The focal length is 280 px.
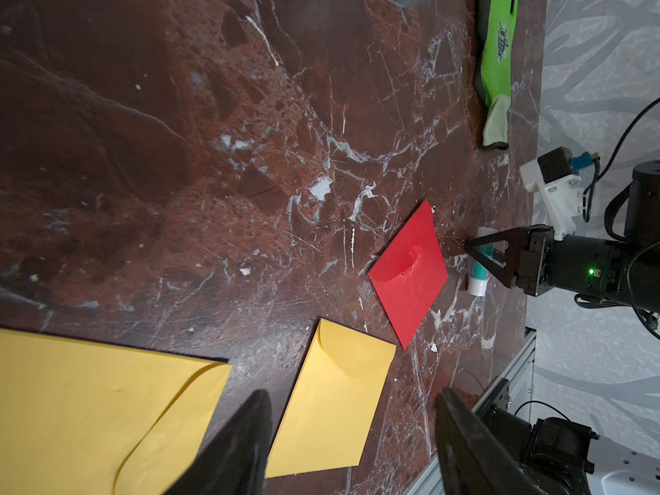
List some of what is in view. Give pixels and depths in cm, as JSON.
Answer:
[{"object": "red envelope", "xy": [408, 274], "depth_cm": 28.2}]

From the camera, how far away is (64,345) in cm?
13.1

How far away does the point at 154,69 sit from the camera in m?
0.141

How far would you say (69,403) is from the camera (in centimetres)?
13.3

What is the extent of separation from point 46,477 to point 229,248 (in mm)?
118

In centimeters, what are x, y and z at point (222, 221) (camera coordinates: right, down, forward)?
(-6.1, -1.4, 16.7)

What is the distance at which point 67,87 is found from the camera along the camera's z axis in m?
0.124

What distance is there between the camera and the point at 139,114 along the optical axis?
0.139 meters

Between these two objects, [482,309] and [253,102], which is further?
[482,309]

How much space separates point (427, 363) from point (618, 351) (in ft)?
1.782

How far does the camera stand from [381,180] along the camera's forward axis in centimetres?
25.0

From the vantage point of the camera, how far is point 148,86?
5.51 inches

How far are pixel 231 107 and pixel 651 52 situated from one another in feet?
2.446

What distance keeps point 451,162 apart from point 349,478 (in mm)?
331

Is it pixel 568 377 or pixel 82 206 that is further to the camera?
pixel 568 377

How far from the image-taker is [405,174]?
27.1 cm

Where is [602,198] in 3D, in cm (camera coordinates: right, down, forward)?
(57.1, -9.6, 53.2)

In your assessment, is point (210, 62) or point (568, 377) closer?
point (210, 62)
